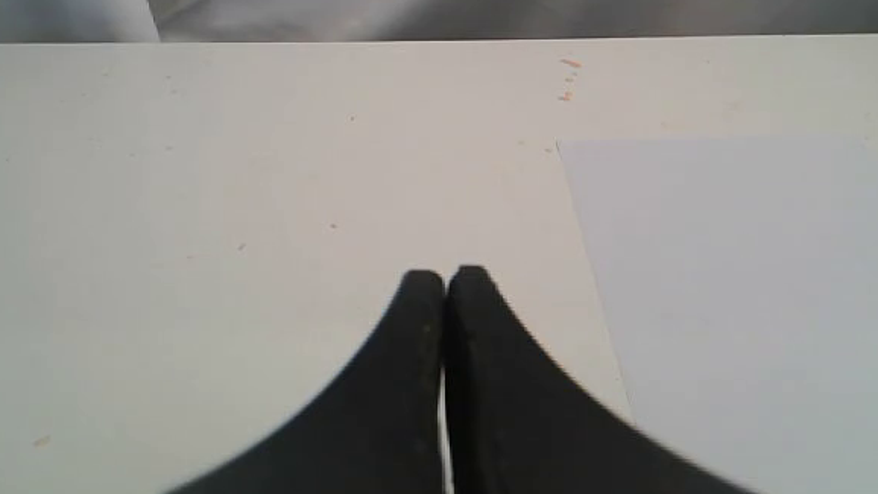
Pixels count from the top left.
- sideways alignment to the paper @ column 761, row 265 (mm; use signs: + is right): 184
- sensor-to-paper @ column 761, row 265 distance (mm): 434
